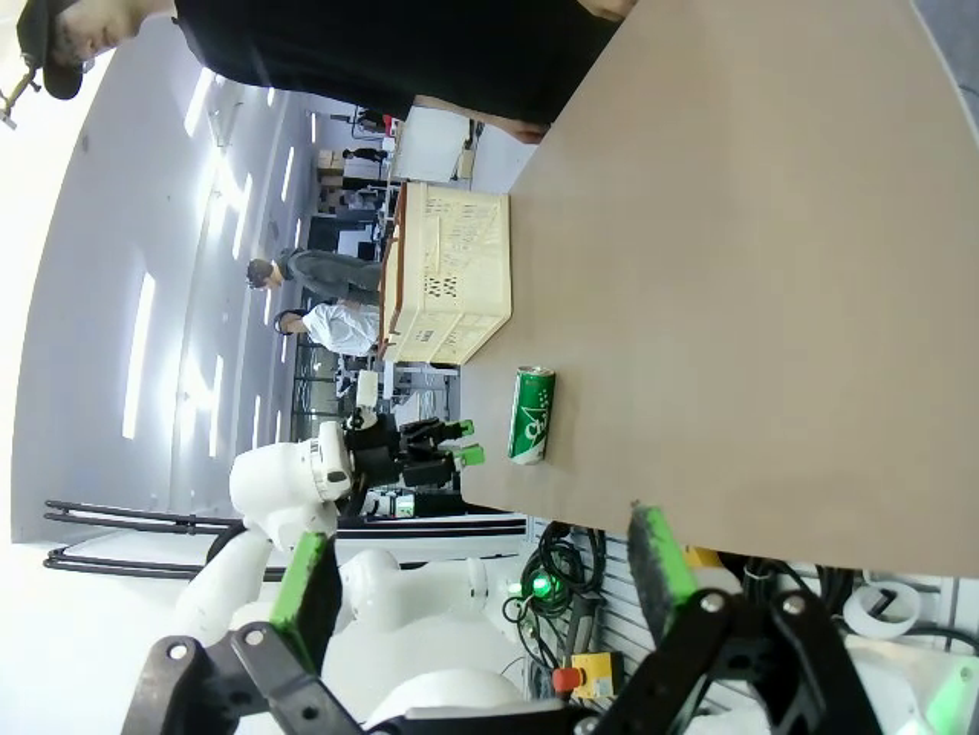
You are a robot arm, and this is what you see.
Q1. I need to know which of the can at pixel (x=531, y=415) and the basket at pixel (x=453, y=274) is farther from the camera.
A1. the basket

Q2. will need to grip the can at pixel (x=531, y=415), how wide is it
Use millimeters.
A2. 52 mm

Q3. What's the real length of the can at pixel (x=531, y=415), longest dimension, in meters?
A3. 0.15 m

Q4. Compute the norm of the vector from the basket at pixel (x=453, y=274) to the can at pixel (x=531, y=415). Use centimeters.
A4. 31 cm

